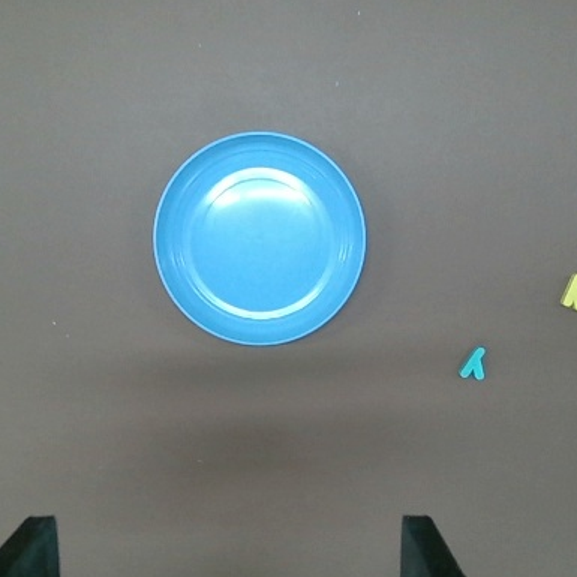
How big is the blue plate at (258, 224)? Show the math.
Real size ≈ 19.8 cm
Edge pixels: (185, 313), (335, 163)
Size in the image = √((335 − 185)² + (313 − 163)²) = 212 px
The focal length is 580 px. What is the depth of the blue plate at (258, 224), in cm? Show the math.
Distance = focal length × real size ÷ size in the image = 580 × 19.8 ÷ 212 = 54.2 cm
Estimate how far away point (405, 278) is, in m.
0.566
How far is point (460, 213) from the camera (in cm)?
55.6
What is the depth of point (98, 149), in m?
0.553
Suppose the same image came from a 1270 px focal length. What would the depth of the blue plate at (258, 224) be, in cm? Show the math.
Distance = focal length × real size ÷ size in the image = 1270 × 19.8 ÷ 212 = 118.6 cm
